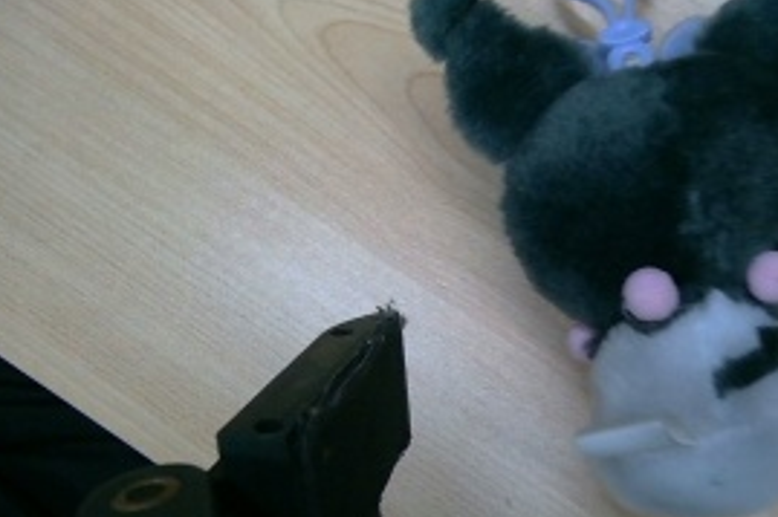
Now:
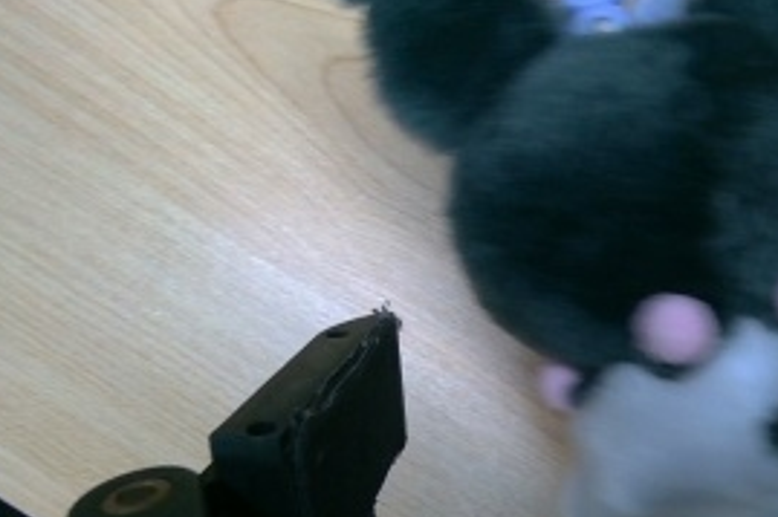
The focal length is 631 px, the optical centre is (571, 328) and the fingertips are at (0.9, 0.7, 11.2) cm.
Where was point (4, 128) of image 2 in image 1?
[143, 128]
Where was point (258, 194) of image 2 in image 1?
[350, 185]
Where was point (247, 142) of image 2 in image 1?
[341, 142]
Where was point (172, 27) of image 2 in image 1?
[283, 47]
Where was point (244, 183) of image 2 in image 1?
[338, 176]
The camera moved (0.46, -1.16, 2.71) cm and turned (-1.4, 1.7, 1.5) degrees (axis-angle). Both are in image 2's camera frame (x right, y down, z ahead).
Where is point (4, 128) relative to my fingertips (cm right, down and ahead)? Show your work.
Same point in image 1: (143, 128)
Lens distortion: small
Corrected for the turn = (143, 128) rotated by (1.4, -1.7, -1.5) degrees = (106, 118)
Shift in x = 106 − 4 = 102 px
Pixels from centre = 106 − 571 = -465 px
Depth = (focal length × move right − pixels from centre × move ahead) / shift = (631 × 0.46 − (-465) × 2.71) / 102 = (290.26 − (-1260.15)) / 102 = 1550.41 / 102 = 15.2 cm
Right of the camera ≈ -13.8 cm
Down from the camera ≈ -4.9 cm
Offset = (right, down, depth) − fingertips = (-13.8, -4.9, 15.2) − (0.9, 0.7, 11.2) = (-14.7, -5.6, 4.0) cm
Between the fingers? no
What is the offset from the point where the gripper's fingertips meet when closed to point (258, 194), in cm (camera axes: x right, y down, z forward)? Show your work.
Same point in image 1: (350, 185)
Lens distortion: small
Corrected for the turn = (350, 185) rotated by (1.4, -1.7, -1.5) degrees = (323, 173)
Shift in x = 323 − 258 = 65 px
Pixels from centre = 323 − 571 = -248 px
Depth = (focal length × move right − pixels from centre × move ahead) / shift = (631 × 0.46 − (-248) × 2.71) / 65 = (290.26 − (-672.08)) / 65 = 962.34 / 65 = 14.8 cm
Right of the camera = (x − centre x) × depth / focal length = (258 − 571) × 14.8 / 631 = -7.3 cm
Down from the camera = (y − centre y) × depth / focal length = (194 − 328) × 14.8 / 631 = -3.1 cm
Offset = (right, down, depth) − fingertips = (-7.3, -3.1, 14.8) − (0.9, 0.7, 11.2) = (-8.2, -3.8, 3.6) cm
Between the fingers? no
